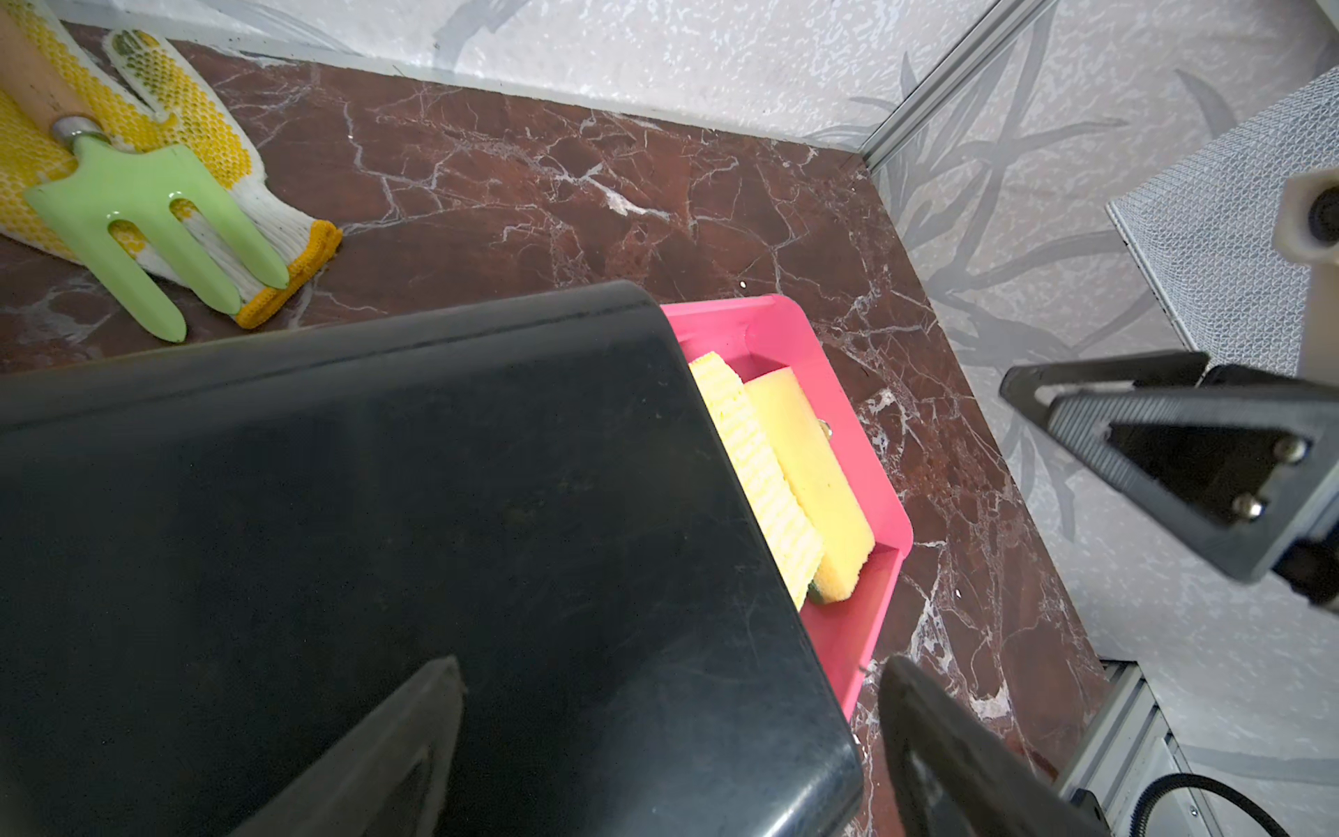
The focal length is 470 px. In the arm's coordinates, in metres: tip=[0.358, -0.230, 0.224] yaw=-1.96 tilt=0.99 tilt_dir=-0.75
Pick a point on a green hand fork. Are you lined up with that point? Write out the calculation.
Green hand fork: at (144, 217)
Spot straight below the gripper: (615, 676)
Error right in the picture ≈ -0.204 m
Error up in the picture ≈ 0.197 m
Picture right, in the arm's axes = (cos(yaw), sin(yaw)) = (cos(-1.96), sin(-1.96)) = (-0.379, -0.925)
Picture up, in the arm's axes = (-sin(yaw), cos(yaw)) = (0.925, -0.379)
Move = error right × picture right + error up × picture up = -0.204 × (-0.379, -0.925) + 0.197 × (0.925, -0.379) = (0.260, 0.114) m
Target = tip + move = (0.358, -0.230) + (0.260, 0.114) = (0.618, -0.116) m
Length of the move = √(0.260² + 0.114²) = 0.284 m
Lined up (within 0.02 m)? 0.284 ≥ 0.02, so no
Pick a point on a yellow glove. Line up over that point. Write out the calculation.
Yellow glove: at (183, 137)
Spot straight below the gripper: (615, 676)
Error right in the picture ≈ -0.206 m
Error up in the picture ≈ 0.253 m
Picture right, in the arm's axes = (cos(yaw), sin(yaw)) = (cos(-1.96), sin(-1.96)) = (-0.379, -0.925)
Picture up, in the arm's axes = (-sin(yaw), cos(yaw)) = (0.925, -0.379)
Move = error right × picture right + error up × picture up = -0.206 × (-0.379, -0.925) + 0.253 × (0.925, -0.379) = (0.312, 0.095) m
Target = tip + move = (0.358, -0.230) + (0.312, 0.095) = (0.670, -0.135) m
Length of the move = √(0.312² + 0.095²) = 0.326 m
Lined up before the move (within 0.02 m)? 0.326 ≥ 0.02, so no
